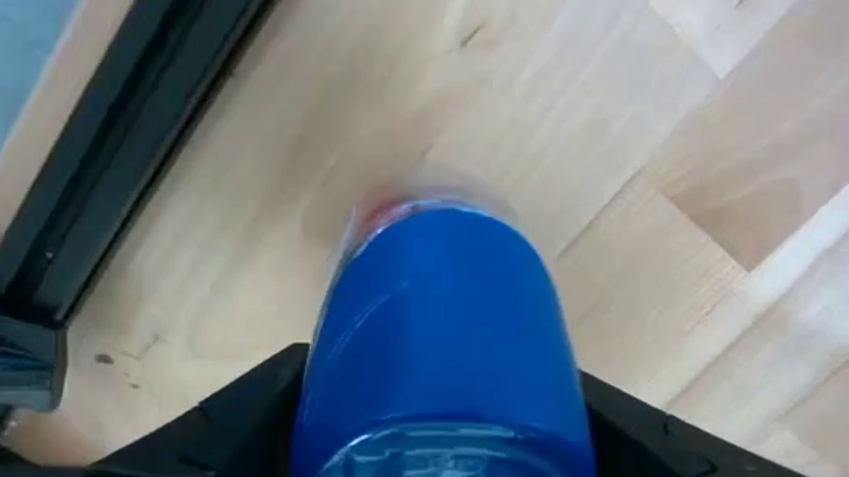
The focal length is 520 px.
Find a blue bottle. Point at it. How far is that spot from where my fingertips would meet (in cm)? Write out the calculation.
Where the fingertips would meet: pixel (416, 370), depth ≈ 11.0 cm
Blue bottle: pixel (440, 469), depth ≈ 6.7 cm
Forward = object depth - fingertip depth = 6.7 - 11.0 = -4.3 cm
Right of the fingertips ≈ -0.1 cm
Down from the fingertips ≈ 0.5 cm
Straight-line distance = √(forward² + right² + down²) = √((-4.3)² + (-0.1)² + 0.5²) = 4.3 cm
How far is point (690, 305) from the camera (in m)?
0.148
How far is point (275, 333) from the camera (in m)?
0.153
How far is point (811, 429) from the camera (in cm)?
16.1
